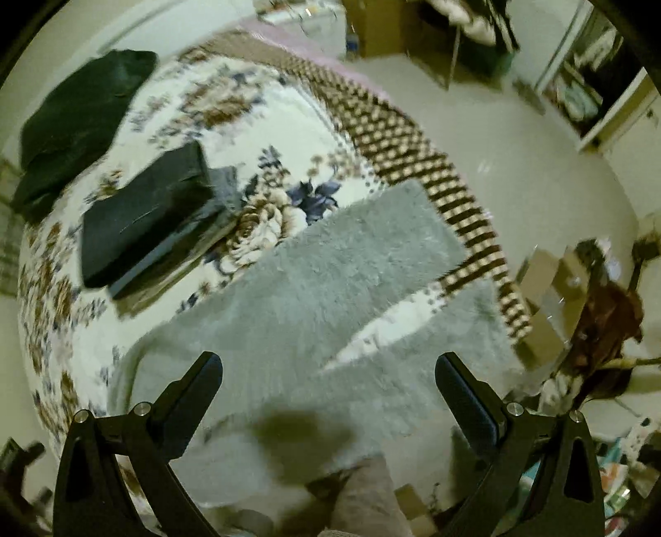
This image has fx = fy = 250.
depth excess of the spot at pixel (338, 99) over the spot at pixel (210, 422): 7 centimeters
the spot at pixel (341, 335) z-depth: 36 centimeters
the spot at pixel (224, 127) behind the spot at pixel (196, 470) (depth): 13 centimeters
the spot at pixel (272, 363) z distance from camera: 37 centimeters
